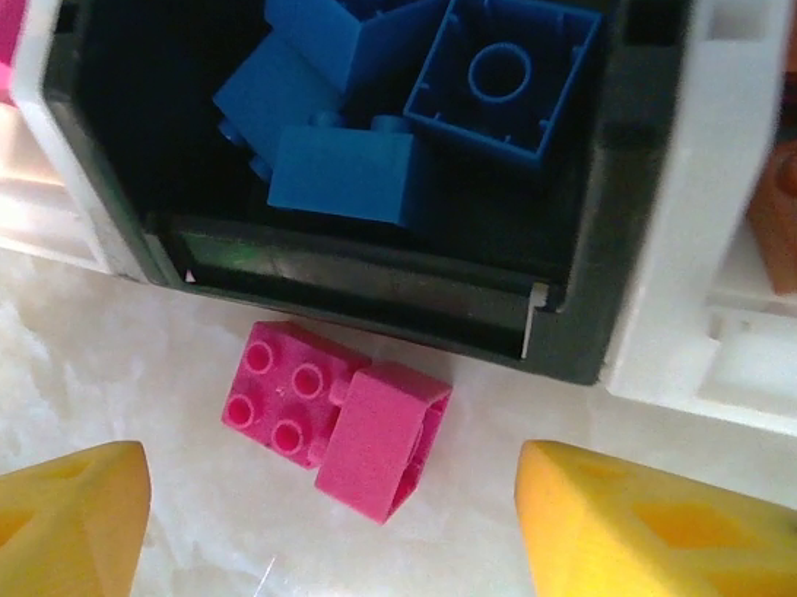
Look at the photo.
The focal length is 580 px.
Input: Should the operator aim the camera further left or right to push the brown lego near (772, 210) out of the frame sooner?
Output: Left.
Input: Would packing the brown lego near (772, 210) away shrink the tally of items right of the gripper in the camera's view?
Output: Yes.
